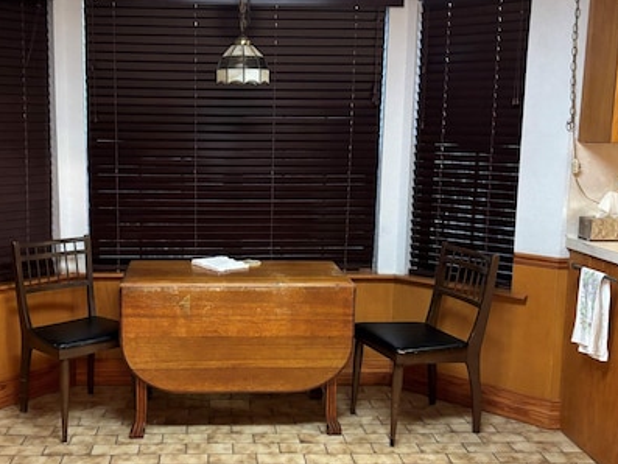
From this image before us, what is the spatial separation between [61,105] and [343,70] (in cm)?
150

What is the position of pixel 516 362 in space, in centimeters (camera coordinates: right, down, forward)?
(100, 63, 360)

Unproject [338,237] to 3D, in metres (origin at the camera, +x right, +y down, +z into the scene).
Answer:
(0.16, 0.03, 4.01)

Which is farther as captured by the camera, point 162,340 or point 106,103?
point 106,103

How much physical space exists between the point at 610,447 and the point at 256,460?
4.79 ft

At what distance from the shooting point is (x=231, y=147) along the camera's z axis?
386 cm

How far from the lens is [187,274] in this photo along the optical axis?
3302 millimetres

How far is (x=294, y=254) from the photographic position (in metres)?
3.99

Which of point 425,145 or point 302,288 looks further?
point 425,145

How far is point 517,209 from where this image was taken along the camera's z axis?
358cm

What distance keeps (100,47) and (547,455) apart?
2910 mm

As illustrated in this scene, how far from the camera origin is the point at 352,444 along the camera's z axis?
3.26 m

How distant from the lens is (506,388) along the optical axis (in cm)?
364

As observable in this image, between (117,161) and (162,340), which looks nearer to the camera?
(162,340)

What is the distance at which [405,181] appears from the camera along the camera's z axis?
4010 mm

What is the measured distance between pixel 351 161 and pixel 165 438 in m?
1.75

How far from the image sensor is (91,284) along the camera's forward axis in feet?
11.7

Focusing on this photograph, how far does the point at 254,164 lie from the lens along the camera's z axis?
390 centimetres

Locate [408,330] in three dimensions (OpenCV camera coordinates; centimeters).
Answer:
(47, 47, 350)

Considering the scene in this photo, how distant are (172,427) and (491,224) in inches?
73.0

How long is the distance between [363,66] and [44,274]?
2003 millimetres
